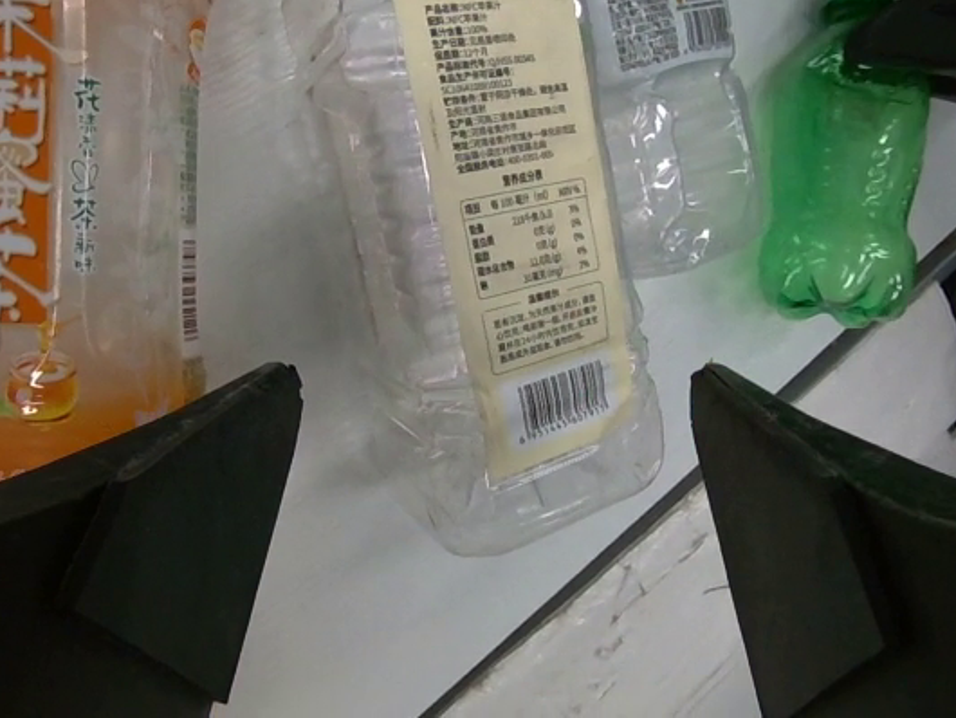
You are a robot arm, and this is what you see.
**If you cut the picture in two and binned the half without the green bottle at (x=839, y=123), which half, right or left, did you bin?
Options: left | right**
left

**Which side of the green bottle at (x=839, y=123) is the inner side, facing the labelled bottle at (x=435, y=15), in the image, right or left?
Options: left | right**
left

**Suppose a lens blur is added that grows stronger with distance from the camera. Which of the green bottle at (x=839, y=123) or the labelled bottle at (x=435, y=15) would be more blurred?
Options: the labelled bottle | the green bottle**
the green bottle

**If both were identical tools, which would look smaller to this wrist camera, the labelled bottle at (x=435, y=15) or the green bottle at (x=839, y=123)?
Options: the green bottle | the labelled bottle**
the green bottle

